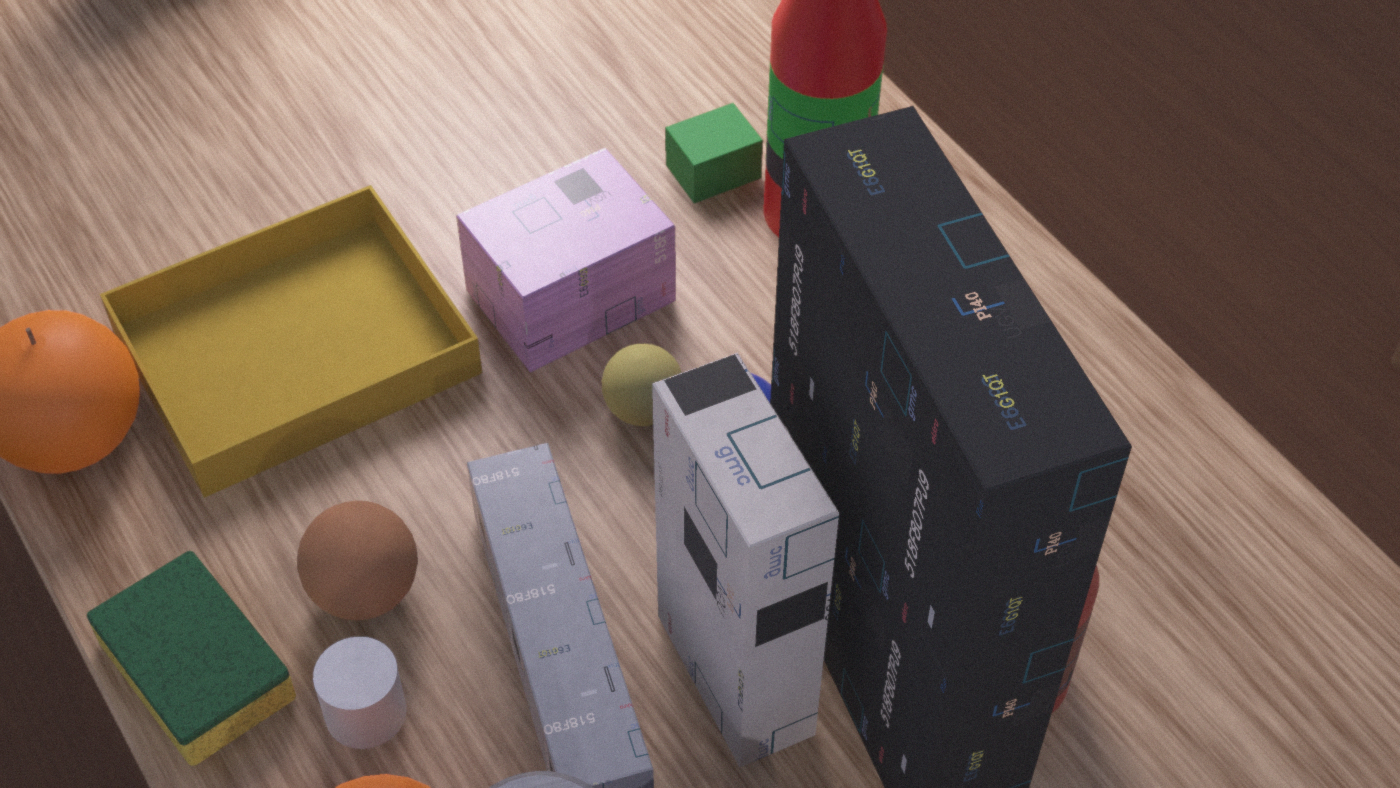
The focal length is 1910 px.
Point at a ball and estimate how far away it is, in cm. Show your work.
Pixel: (357, 560)
Opposite edges: (297, 560), (417, 560)
Apparent span = 417 - 297 = 120 px
Real span ≈ 5.6 cm
Distance = focal length * real span / apparent span = 1910 * 5.6 / 120 = 89.1 cm
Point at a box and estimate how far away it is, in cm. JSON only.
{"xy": [935, 455], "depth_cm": 68.0}
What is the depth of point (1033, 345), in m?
0.68
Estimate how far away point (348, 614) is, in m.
0.90
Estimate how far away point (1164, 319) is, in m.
2.29
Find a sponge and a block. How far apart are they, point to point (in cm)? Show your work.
Sponge: at (192, 657), depth ≈ 88.5 cm
Block: at (713, 152), depth ≈ 108.6 cm
Difference in the image plane ≈ 35.5 cm
Depth difference = 108.6 - 88.5 = 20.1 cm
Straight-line distance = sqrt(difference in the image plane^2 + depth difference^2) = sqrt(35.5^2 + 20.1^2) = 40.8 cm
